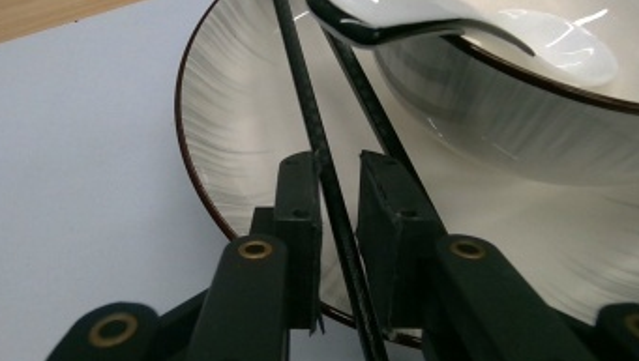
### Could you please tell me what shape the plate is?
Round.

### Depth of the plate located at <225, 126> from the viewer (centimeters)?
14.1 centimetres

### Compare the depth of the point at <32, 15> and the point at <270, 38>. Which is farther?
the point at <32, 15>

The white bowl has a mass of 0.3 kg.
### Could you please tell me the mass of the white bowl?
The white bowl has a mass of 0.3 kg.

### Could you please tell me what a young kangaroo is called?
A young kangaroo is called a joey.

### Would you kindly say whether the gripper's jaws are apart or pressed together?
Apart.

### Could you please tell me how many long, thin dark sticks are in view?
There are two long, thin dark sticks in view.

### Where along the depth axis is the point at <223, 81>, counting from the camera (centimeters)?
15.0 centimetres

